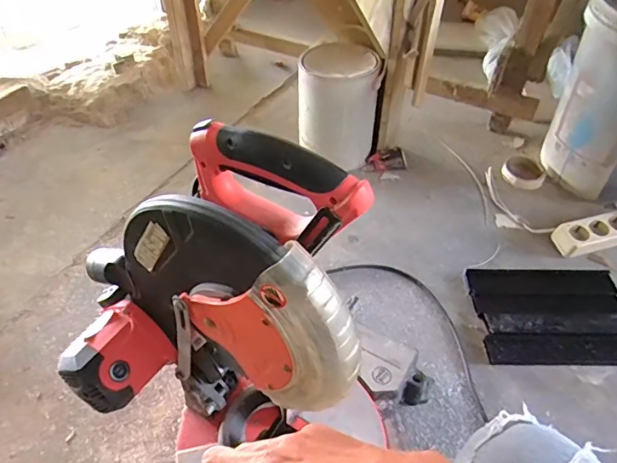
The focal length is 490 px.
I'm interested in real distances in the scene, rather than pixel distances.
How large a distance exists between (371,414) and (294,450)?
0.40m

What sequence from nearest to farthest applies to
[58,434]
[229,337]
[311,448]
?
[311,448], [229,337], [58,434]

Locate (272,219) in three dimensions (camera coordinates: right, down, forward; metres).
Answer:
(-0.038, -0.013, 0.514)

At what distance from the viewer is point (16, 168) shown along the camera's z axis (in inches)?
43.51

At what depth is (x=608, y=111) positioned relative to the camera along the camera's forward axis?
0.94m

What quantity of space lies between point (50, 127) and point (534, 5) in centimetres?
116.2

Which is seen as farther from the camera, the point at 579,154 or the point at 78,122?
the point at 78,122

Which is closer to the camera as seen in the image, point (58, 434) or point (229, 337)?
point (229, 337)

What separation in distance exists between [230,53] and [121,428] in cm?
116.5

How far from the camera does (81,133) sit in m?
1.22

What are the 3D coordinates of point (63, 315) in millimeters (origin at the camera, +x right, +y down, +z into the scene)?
(-427, 146, 842)

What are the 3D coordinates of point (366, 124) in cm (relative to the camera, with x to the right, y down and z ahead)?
(12.7, -23.6, 110.1)

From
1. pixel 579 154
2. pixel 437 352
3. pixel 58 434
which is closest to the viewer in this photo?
pixel 58 434

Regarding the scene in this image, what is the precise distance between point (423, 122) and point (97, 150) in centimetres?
80.9

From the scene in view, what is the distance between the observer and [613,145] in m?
0.97

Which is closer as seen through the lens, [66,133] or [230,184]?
[230,184]

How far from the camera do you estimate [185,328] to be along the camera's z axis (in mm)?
512

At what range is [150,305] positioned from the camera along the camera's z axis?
1.864 ft

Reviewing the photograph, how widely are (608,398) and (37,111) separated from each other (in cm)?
134.1

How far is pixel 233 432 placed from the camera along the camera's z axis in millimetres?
632

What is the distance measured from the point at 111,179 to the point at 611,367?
101.9 cm

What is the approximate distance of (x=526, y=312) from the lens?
2.812ft

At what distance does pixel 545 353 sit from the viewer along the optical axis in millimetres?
809
